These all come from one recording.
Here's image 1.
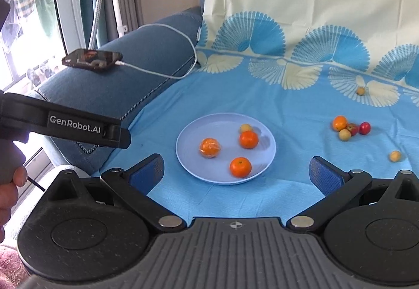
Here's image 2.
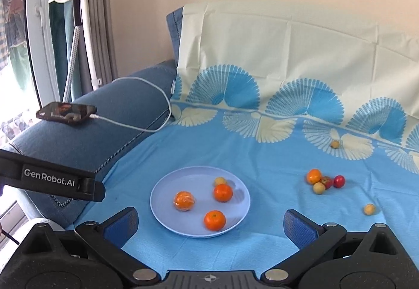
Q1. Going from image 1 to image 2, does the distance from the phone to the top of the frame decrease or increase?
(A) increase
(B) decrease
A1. (A)

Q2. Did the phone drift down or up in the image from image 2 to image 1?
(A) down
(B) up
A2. (B)

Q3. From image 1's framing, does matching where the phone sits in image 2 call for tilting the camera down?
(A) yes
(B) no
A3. (B)

